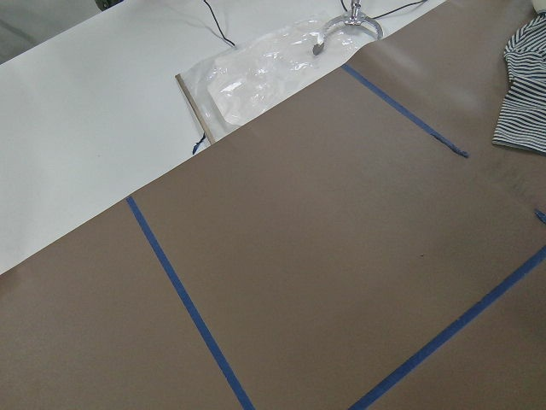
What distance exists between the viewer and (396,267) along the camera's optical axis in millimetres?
469

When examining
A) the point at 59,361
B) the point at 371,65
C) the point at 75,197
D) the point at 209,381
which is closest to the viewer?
the point at 209,381

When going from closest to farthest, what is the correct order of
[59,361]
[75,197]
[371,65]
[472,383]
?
[472,383]
[59,361]
[371,65]
[75,197]

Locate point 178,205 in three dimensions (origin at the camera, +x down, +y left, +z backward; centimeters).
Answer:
(-0.3, 13.4, -56.1)

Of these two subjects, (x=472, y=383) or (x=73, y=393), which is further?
(x=73, y=393)

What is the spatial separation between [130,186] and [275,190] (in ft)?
1.045

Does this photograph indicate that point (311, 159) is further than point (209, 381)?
Yes

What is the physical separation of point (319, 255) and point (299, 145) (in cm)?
17.8

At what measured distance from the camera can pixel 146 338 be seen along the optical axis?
47.0 centimetres

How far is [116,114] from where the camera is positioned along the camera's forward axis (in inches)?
32.57

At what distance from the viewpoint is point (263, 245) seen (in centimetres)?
51.0

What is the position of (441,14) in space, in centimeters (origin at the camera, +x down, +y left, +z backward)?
(-33.4, -29.0, -68.3)

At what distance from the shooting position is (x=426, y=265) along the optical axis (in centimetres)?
46.5

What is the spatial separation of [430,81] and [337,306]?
38.1 centimetres

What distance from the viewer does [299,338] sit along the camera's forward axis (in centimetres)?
44.4

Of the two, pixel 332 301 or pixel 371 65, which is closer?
pixel 332 301

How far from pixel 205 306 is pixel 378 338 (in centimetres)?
20.4

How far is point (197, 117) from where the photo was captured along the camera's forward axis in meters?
0.782

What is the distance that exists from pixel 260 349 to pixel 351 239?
172 mm

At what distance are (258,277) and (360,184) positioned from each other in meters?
0.184

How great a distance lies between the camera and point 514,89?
0.575m

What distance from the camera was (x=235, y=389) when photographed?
42.8cm

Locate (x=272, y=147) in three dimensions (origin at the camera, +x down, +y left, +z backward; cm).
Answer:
(-8.9, 0.1, -59.0)
